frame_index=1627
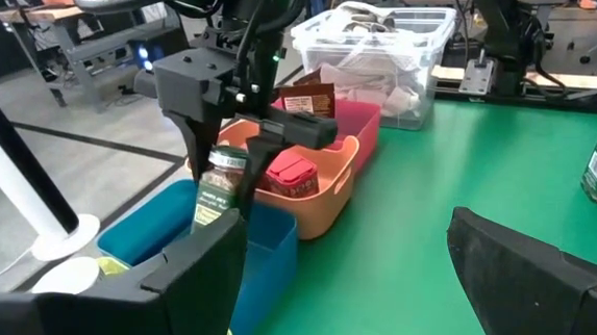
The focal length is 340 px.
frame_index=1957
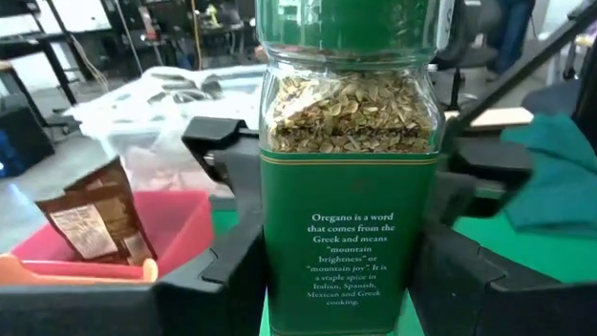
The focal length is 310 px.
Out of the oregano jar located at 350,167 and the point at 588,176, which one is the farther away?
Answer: point at 588,176
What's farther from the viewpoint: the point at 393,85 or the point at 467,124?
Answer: point at 467,124
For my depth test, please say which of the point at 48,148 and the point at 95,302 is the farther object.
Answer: point at 48,148
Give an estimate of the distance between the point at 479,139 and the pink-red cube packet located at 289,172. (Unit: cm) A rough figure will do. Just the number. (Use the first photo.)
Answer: 37
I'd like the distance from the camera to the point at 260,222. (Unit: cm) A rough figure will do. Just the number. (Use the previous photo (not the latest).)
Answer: 41
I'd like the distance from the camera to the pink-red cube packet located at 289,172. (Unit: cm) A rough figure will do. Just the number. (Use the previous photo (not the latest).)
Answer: 40
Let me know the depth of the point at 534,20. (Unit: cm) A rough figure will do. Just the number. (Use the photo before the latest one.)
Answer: 55
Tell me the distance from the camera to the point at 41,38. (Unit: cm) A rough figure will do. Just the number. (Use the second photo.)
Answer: 427
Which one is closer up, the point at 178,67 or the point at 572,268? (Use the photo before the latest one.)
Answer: point at 572,268
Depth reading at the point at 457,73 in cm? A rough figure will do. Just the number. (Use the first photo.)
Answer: 81
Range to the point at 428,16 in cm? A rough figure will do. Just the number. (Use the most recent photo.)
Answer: 7
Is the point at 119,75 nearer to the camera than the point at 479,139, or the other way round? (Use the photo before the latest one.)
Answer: point at 479,139
